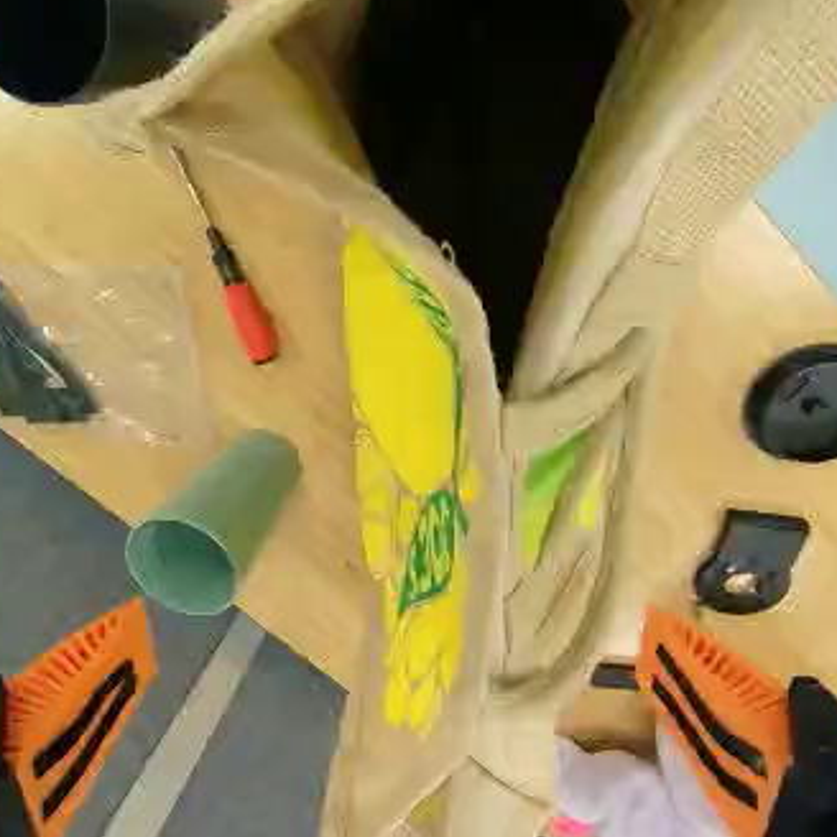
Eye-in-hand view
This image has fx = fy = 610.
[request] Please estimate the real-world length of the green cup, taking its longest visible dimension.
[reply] About 17.0 centimeters.
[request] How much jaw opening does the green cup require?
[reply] About 7.4 centimeters.
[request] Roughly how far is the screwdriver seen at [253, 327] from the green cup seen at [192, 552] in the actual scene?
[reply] About 19.5 centimeters.
